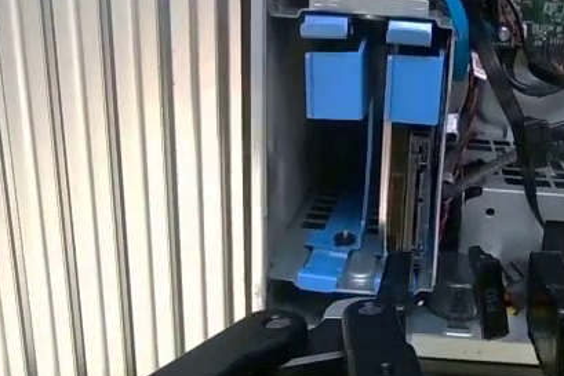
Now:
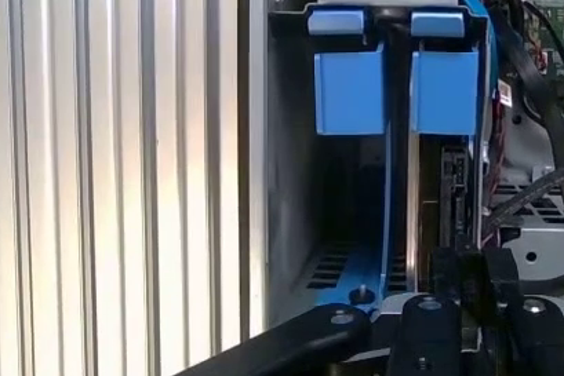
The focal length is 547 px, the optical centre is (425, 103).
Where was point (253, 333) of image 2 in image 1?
[254, 270]
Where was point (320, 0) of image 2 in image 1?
[311, 7]
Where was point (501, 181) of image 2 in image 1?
[478, 135]
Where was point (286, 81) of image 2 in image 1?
[283, 67]
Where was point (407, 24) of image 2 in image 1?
[385, 27]
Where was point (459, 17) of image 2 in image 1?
[428, 28]
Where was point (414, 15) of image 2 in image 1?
[390, 24]
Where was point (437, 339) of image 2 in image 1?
on the gripper
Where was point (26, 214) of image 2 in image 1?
[62, 140]
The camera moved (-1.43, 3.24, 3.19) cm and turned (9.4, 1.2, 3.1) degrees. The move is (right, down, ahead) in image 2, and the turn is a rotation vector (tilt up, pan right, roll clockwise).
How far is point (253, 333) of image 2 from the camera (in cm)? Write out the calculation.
In image 1: (254, 270)
Lens distortion: small
With the camera's turn undone = (254, 270) rotated by (-9.4, -1.2, -3.1) degrees = (242, 386)
Parallax in y = 386 - 333 = 53 px
Pixels from centre = 386 - 103 = 283 px
Depth = (focal length × move down - pixels from centre × move ahead) / parallax = (547 × 3.24 - 283 × 3.19) / 53 = (1772.28 - 902.77) / 53 = 869.51 / 53 = 16.4 cm
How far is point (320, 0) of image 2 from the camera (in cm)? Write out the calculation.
In image 1: (311, 7)
Lens distortion: small
With the camera's turn undone = (311, 7) rotated by (-9.4, -1.2, -3.1) degrees = (298, 104)
Parallax in y = 104 - 0 = 104 px
Pixels from centre = 104 - 103 = 1 px
Depth = (focal length × move down - pixels from centre × move ahead) / parallax = (547 × 3.24 - 1 × 3.19) / 104 = (1772.28 - 3.19) / 104 = 1769.09 / 104 = 17.0 cm
